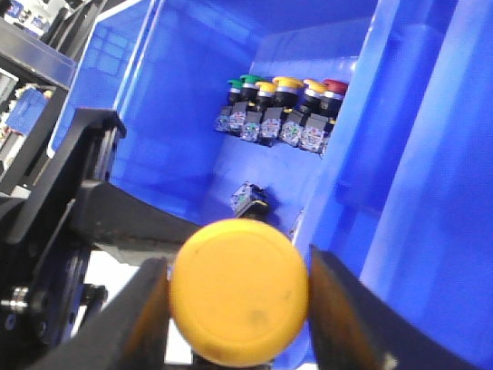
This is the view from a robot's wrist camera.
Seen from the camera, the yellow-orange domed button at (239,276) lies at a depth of 4in.
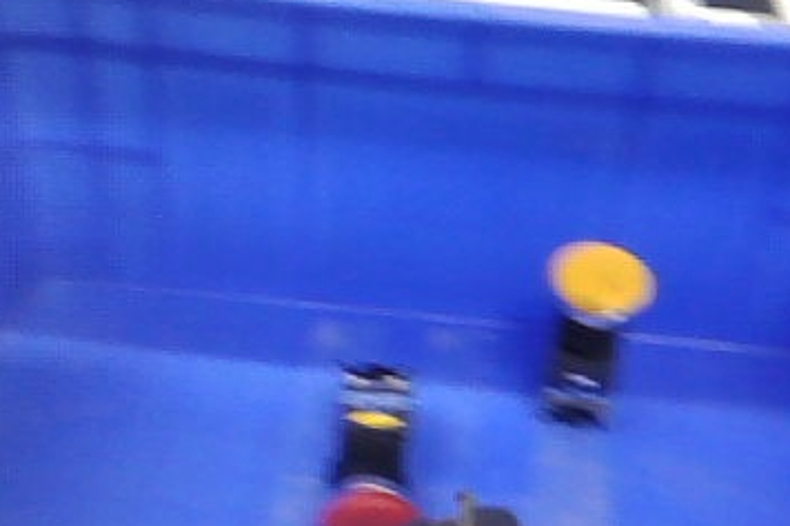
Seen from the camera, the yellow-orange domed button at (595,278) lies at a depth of 17in.
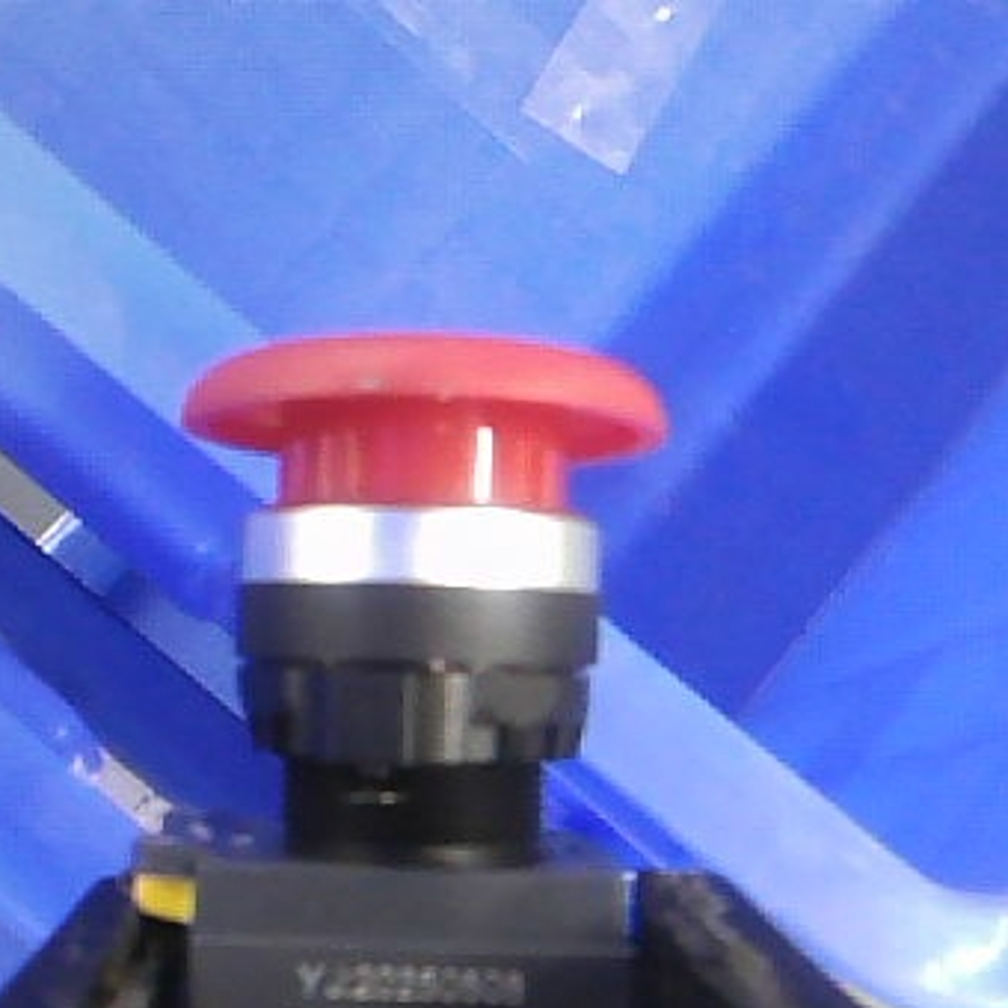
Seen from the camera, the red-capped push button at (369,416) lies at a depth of 4in.
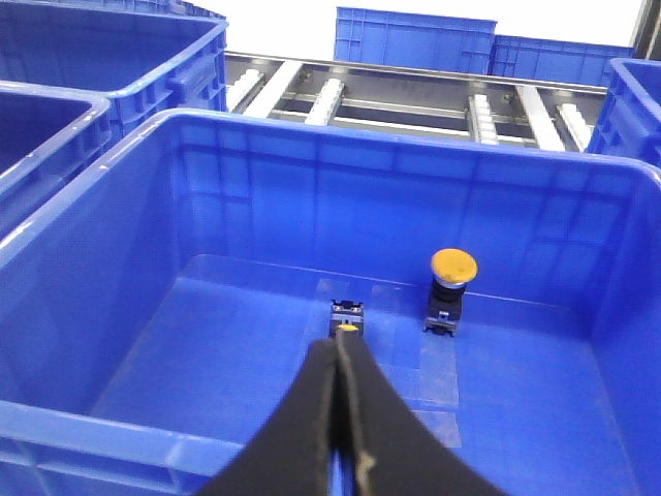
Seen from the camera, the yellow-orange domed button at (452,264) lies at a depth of 16in.
